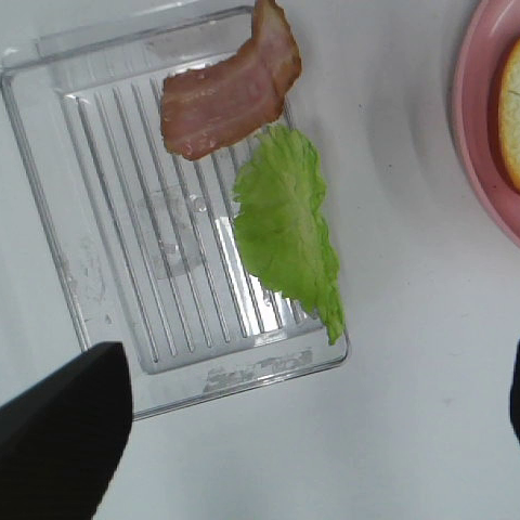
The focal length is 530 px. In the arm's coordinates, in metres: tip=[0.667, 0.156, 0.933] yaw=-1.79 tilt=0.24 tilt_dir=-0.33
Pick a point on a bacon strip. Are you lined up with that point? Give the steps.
Bacon strip: at (218, 103)
Spot straight below the gripper: (305, 253)
Offset right in the picture ~ -0.051 m
Offset up in the picture ~ 0.083 m
Picture right, in the arm's axes = (cos(yaw), sin(yaw)) = (cos(-1.79), sin(-1.79)) = (-0.217, -0.976)
Picture up, in the arm's axes = (-sin(yaw), cos(yaw)) = (0.976, -0.217)
Move = offset right * picture right + offset up * picture up = -0.051 * (-0.217, -0.976) + 0.083 * (0.976, -0.217) = (0.092, 0.032) m
New position = tip + move = (0.667, 0.156) + (0.092, 0.032) = (0.759, 0.188) m
Length of the move = sqrt(0.092**2 + 0.032**2) = 0.097 m
Lined up (within 0.02 m)? 0.097 >= 0.02, so no
